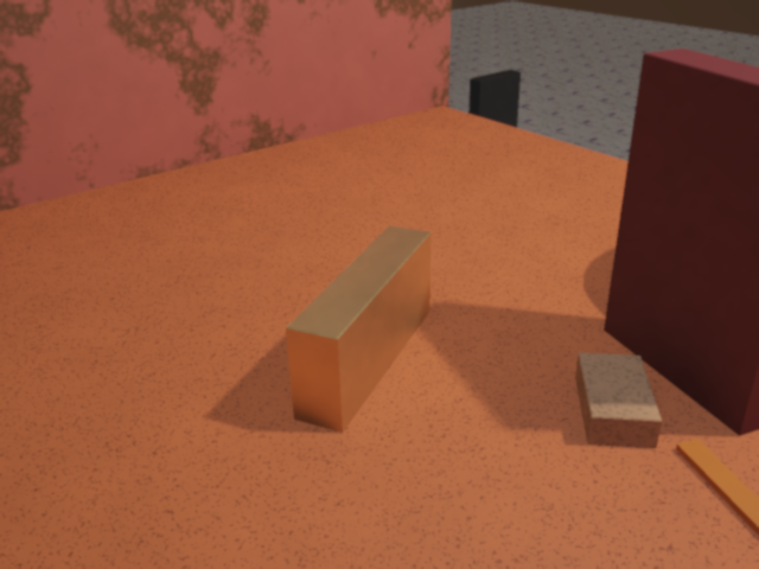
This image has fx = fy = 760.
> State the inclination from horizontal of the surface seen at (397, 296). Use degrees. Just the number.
90
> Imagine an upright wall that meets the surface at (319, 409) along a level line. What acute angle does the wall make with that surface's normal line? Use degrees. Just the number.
90
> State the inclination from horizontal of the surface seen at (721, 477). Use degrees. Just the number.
1
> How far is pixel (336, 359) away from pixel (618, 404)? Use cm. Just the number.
17.6
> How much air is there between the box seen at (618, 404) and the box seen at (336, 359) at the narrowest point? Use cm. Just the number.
12.5
